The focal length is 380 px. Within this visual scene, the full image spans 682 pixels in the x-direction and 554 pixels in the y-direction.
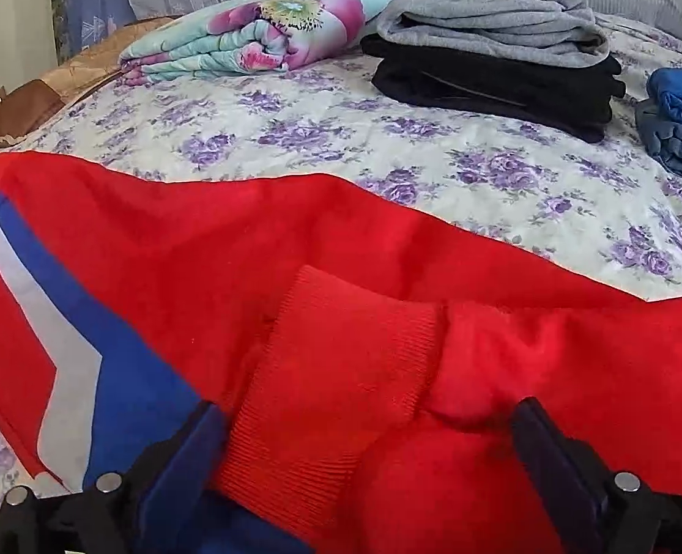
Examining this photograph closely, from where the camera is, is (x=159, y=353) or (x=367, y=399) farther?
(x=159, y=353)

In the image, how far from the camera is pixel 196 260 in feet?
0.590

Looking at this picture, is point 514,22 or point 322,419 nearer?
point 322,419

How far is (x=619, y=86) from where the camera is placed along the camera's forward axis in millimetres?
286

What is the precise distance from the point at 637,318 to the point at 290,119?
12.23 inches

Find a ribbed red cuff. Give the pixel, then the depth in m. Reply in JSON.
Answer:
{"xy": [342, 391], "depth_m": 0.114}

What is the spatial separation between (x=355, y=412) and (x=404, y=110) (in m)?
0.312

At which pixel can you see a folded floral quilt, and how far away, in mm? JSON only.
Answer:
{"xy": [270, 36], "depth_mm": 413}

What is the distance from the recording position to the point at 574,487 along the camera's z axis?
63 millimetres

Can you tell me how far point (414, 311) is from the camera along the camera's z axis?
12.5 cm

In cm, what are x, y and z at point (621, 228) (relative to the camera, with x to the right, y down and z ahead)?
(17.5, -3.4, 18.8)

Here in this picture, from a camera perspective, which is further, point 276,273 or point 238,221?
point 238,221

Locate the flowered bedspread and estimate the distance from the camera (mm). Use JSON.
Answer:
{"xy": [429, 152], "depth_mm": 266}

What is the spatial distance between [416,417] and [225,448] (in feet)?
0.198

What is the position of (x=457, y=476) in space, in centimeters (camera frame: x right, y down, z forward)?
(3.2, 5.6, 9.2)

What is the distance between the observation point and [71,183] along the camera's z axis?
0.190 meters

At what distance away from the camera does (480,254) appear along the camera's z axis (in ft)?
0.520

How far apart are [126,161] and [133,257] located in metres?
0.138

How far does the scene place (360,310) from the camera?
129mm

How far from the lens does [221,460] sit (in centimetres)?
10.2
